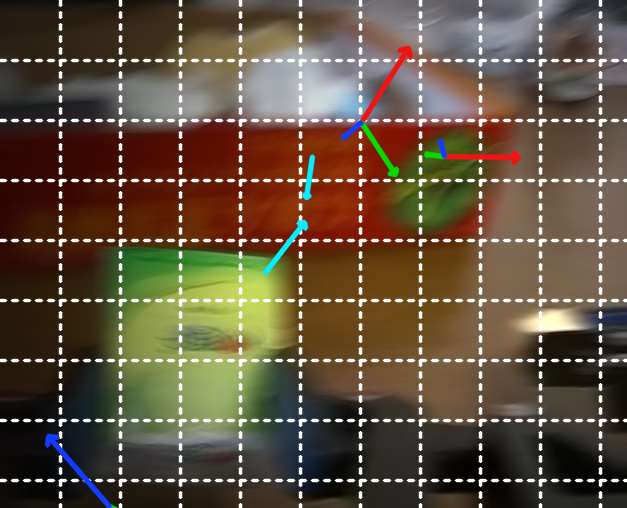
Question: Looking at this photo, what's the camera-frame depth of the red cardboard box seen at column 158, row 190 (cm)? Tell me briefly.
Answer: Roughly 28.8 cm from the viewpoint.

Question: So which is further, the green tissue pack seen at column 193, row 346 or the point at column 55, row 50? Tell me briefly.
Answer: It's the point at column 55, row 50.

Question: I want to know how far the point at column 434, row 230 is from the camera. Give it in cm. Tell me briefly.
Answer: It's 36.3 cm away.

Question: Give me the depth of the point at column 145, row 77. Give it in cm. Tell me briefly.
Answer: Estimated at 44.0 cm.

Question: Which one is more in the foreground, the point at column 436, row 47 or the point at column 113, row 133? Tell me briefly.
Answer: That's the point at column 113, row 133.

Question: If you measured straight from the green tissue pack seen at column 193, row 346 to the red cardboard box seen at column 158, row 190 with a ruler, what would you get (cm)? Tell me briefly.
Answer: About 16.1 cm, straight-line.

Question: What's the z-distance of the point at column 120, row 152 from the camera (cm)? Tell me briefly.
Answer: Roughly 27.0 cm from the viewpoint.

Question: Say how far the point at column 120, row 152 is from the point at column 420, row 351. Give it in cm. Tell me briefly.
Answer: My estimate is 14.7 cm.

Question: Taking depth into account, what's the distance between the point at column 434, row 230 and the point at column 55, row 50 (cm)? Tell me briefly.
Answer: Approximately 28.3 cm.

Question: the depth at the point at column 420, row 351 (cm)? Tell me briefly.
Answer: 29.3 cm.

